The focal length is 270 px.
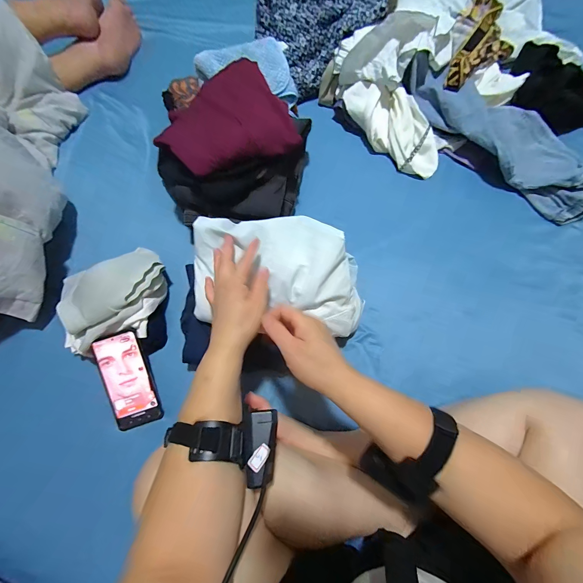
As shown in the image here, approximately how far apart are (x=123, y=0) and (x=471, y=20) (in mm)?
889

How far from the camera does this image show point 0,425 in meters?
0.542

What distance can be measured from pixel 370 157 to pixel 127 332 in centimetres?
62.3

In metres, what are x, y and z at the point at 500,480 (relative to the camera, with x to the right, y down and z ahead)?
(0.196, 0.177, 0.257)

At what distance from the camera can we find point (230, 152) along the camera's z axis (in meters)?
0.468

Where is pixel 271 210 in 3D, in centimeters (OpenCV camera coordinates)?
(-3.8, -15.6, 52.8)

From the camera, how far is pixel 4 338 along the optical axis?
52.9cm

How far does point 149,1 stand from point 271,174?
2.619 ft

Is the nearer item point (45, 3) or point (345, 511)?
point (345, 511)

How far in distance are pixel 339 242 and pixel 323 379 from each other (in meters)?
0.210

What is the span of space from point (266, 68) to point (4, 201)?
53.7 cm

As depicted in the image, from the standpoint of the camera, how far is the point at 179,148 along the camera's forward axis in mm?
448

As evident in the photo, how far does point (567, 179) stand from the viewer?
0.541 m

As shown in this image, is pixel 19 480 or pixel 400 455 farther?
pixel 19 480

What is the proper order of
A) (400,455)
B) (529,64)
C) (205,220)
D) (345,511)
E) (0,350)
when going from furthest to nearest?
1. (529,64)
2. (0,350)
3. (205,220)
4. (345,511)
5. (400,455)

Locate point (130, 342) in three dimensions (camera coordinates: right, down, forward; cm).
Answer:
(-28.3, 9.0, 48.2)

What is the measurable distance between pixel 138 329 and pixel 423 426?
460mm

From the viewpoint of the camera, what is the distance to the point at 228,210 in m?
0.511

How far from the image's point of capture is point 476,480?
0.884ft

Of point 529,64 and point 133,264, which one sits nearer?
point 133,264

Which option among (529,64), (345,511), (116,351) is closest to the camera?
(345,511)

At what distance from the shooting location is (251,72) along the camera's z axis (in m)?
0.447

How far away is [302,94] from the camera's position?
0.659 m
